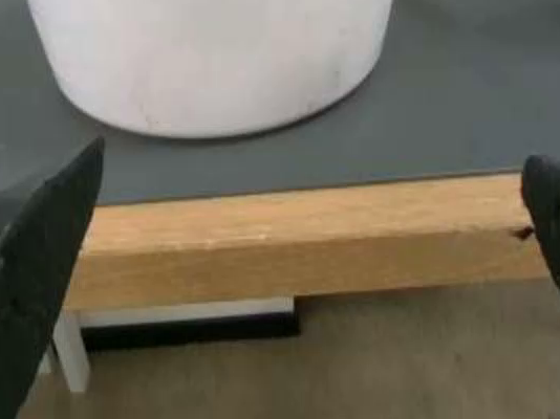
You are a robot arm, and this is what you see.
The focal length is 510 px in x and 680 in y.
how far between pixel (223,373) and pixel (251,245)
Answer in mm.
Answer: 965 millimetres.
How far back from the lens is pixel (223,373)? Answer in mm.
Answer: 1121 millimetres.
Give the depth of pixel (205,171) relative to the camera. Answer in mm.
Answer: 219 millimetres.
depth of pixel (162,394)
Answer in mm.
Answer: 1098 millimetres.
